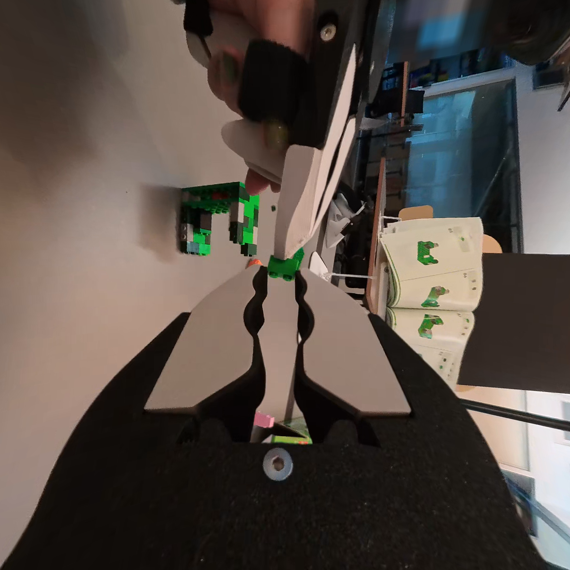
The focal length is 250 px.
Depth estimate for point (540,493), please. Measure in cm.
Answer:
Roughly 270.0 centimetres.
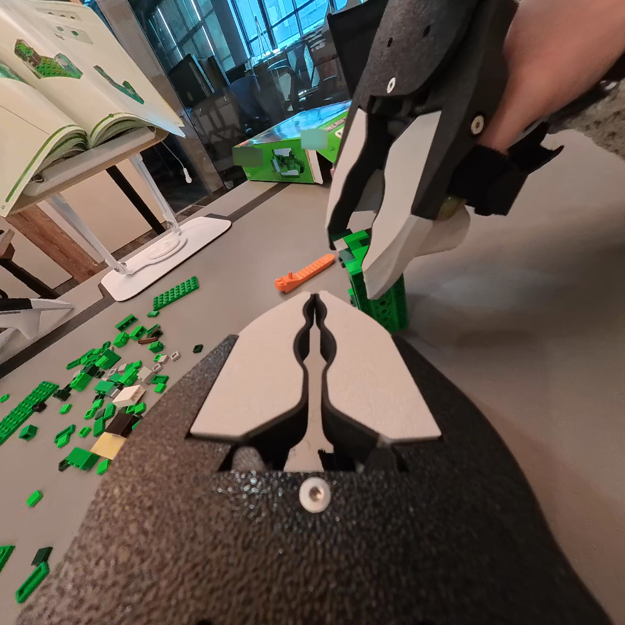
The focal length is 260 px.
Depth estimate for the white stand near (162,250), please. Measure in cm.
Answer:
Roughly 46.3 centimetres.
